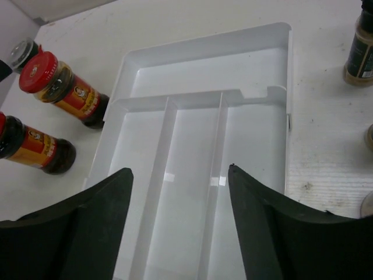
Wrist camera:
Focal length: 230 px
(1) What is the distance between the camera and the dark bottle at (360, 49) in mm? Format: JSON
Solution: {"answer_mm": 225}
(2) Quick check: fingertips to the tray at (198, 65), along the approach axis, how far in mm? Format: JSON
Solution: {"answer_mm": 256}
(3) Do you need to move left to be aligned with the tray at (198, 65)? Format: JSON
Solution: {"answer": false}
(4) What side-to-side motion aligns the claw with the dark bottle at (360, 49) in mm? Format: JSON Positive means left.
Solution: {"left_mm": -178}
